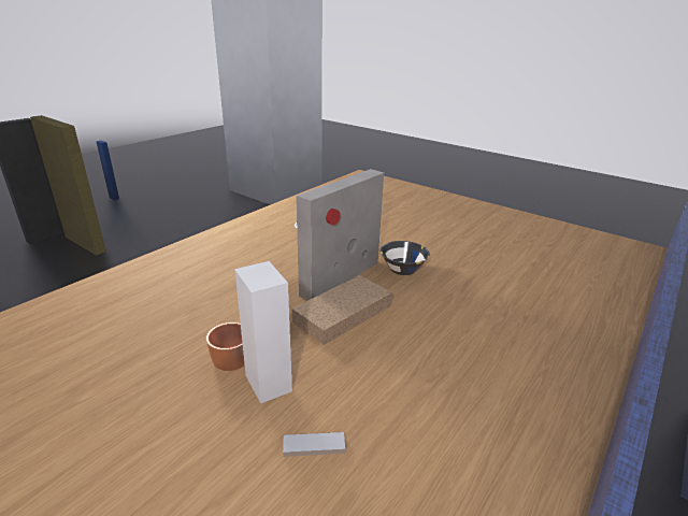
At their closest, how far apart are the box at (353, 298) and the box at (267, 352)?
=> About 87 mm.
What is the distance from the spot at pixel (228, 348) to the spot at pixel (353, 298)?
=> About 244 mm.
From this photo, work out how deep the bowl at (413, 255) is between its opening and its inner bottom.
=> About 38 mm.
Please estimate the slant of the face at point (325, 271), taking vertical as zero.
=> About 0 degrees.
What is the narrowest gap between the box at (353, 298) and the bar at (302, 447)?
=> About 182 mm.
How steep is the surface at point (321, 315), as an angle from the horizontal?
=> About 0 degrees.
